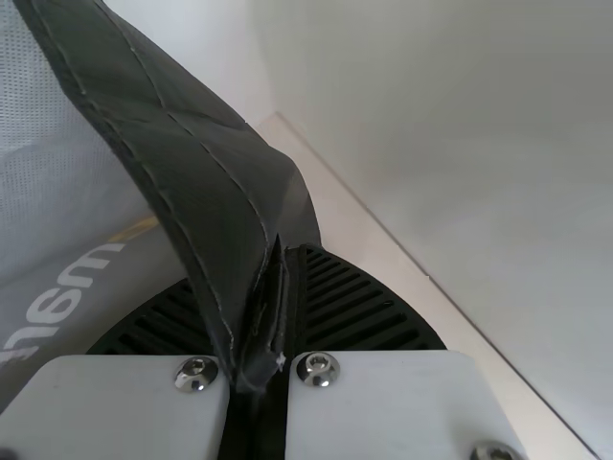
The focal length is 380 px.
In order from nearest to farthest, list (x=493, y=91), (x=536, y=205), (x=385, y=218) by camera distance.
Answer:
(x=493, y=91), (x=536, y=205), (x=385, y=218)

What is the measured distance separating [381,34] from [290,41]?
0.504ft

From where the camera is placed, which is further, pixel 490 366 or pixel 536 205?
pixel 490 366

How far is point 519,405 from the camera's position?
0.411m

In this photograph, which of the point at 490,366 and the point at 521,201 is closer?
the point at 521,201

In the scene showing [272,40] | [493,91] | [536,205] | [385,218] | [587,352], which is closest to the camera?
[493,91]

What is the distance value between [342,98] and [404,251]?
0.719 ft

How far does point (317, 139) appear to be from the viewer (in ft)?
1.688

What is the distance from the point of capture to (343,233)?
0.510 metres

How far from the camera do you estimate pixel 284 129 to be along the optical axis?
582 millimetres

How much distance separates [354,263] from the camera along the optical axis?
1.618 ft

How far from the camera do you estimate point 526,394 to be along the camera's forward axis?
1.359 ft

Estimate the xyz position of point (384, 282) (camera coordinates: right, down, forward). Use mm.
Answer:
(99, 67, 481)

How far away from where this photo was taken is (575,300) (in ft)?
0.888

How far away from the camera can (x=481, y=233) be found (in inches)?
12.60

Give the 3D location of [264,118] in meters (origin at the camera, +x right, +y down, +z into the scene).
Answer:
(-0.065, -0.171, 0.581)

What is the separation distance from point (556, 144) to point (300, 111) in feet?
1.146

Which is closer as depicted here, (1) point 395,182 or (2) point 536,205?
(2) point 536,205

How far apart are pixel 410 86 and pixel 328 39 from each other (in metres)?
0.098

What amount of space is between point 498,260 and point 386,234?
7.53 inches

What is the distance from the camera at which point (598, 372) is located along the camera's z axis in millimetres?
305

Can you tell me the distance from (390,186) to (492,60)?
0.718ft

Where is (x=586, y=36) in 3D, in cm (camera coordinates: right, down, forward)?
(11.8, -8.1, 15.7)
